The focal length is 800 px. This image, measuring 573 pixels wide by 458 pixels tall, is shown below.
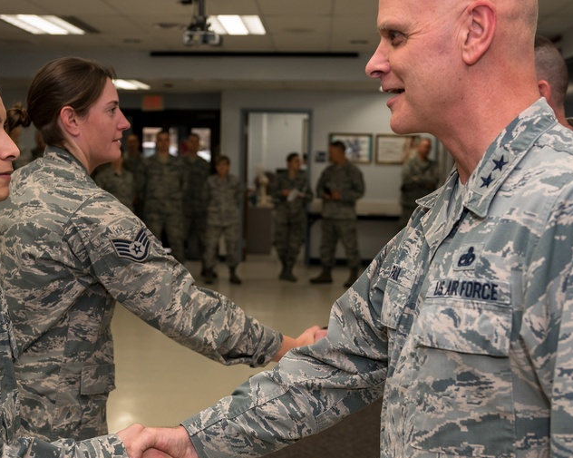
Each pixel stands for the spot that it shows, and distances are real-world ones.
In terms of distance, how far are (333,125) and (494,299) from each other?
41.2 feet

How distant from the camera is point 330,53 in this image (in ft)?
38.3

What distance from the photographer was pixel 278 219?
11624 millimetres

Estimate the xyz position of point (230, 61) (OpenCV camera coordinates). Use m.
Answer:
(-0.82, -2.44, 11.80)

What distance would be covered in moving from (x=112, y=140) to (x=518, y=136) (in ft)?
4.68

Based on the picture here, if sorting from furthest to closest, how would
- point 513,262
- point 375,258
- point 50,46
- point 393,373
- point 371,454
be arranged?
point 50,46
point 371,454
point 375,258
point 393,373
point 513,262

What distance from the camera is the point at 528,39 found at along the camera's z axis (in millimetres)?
1293

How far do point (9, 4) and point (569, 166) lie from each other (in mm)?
8110

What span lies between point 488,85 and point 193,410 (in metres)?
3.82

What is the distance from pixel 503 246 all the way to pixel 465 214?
14 cm

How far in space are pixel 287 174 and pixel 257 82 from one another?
1684 mm

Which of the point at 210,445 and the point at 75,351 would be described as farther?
the point at 75,351

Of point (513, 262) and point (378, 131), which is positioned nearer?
point (513, 262)

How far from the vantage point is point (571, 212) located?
108cm

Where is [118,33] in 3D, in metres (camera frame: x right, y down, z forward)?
(-2.12, -2.46, 10.08)

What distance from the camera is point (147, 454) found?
1.76 meters

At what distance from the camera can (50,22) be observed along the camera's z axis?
9.35 m

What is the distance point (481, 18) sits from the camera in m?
1.26

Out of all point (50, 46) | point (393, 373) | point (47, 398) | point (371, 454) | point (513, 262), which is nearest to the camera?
point (513, 262)

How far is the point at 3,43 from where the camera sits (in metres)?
10.9

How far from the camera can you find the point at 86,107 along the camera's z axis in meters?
2.27

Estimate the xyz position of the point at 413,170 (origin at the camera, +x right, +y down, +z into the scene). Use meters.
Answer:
(1.85, -0.85, 11.95)
